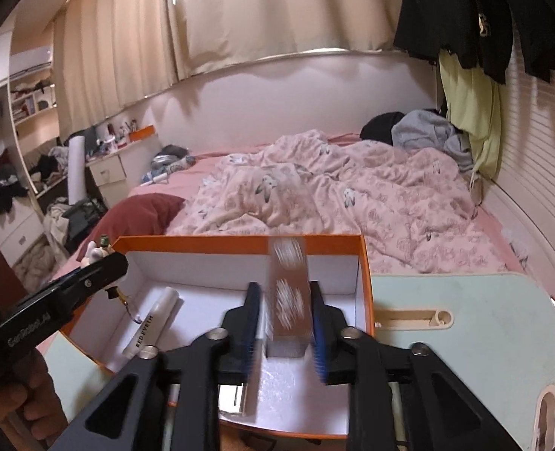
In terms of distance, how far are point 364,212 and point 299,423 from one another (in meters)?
0.55

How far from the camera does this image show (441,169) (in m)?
0.75

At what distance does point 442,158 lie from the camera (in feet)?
2.50

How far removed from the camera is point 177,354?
0.07m

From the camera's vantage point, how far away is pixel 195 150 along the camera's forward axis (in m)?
1.47

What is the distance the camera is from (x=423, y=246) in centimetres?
47.6

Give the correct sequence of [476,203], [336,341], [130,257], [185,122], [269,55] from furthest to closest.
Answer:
[185,122] > [269,55] > [476,203] > [130,257] > [336,341]

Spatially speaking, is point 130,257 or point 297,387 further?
point 130,257

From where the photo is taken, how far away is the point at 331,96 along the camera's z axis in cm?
111.6

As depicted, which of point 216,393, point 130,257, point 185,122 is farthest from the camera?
point 185,122

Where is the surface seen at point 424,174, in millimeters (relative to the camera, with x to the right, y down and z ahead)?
(519, -182, 689)

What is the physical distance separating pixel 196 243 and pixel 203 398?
15.2 centimetres

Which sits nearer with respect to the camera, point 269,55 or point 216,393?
point 216,393

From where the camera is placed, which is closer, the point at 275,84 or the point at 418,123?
the point at 418,123

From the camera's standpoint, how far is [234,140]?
4.549ft

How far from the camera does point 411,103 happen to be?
39.84 inches

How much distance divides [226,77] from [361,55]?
78.3cm

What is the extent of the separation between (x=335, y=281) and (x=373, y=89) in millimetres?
1261

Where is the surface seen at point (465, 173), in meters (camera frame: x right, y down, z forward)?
(0.765, -0.217, 0.700)

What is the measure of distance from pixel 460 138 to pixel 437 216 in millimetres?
548

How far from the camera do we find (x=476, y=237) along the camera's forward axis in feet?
1.32

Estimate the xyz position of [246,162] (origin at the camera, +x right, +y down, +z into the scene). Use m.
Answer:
(-0.133, -0.267, 0.957)

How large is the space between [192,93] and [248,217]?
116.5cm
